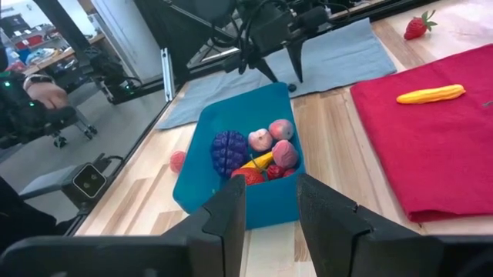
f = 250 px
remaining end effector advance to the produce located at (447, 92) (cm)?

19.0

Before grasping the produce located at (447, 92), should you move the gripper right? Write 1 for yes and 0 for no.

1

